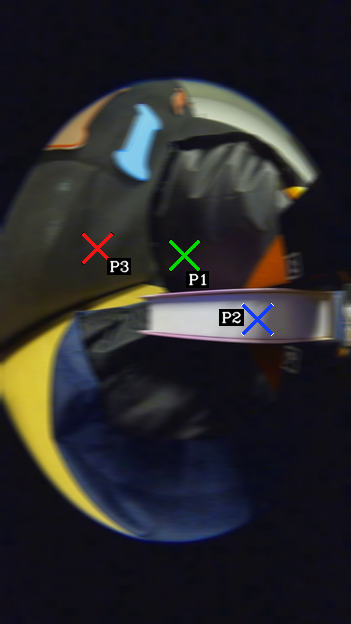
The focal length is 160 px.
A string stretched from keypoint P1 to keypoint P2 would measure 4.7 inches.
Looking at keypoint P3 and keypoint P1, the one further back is keypoint P3.
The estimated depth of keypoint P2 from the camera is 3.4 inches.
